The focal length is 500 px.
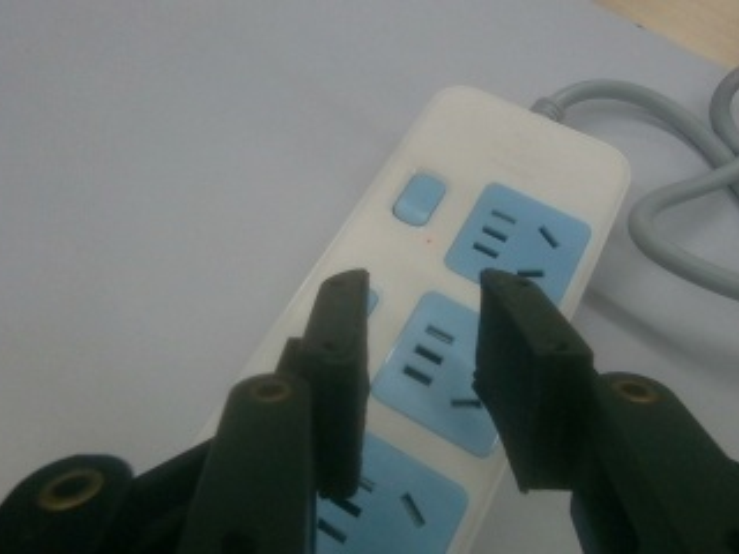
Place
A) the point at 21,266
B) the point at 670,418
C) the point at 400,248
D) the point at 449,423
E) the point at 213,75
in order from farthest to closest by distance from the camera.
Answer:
the point at 213,75, the point at 21,266, the point at 400,248, the point at 449,423, the point at 670,418

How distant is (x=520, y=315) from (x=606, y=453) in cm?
2.6

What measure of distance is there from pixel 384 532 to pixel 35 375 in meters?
0.123

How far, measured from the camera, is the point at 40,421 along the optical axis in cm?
15.7

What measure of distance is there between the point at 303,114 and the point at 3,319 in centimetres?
13.1

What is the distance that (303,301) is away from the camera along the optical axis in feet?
0.462

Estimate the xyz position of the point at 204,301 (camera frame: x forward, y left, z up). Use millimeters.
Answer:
(173, 56, -8)

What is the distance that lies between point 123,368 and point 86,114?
4.39 inches

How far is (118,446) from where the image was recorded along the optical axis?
6.05 inches

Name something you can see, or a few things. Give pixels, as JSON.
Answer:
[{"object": "power strip", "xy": [474, 312]}]

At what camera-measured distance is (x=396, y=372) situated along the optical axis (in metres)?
0.131

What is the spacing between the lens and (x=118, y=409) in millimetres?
158

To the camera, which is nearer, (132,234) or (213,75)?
(132,234)

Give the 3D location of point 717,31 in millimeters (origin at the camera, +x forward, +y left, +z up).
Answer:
(236, -168, 119)

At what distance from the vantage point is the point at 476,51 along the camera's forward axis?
0.220 metres

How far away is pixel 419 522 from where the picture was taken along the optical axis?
4.60 inches

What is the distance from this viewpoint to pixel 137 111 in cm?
20.7

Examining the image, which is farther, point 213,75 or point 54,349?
point 213,75
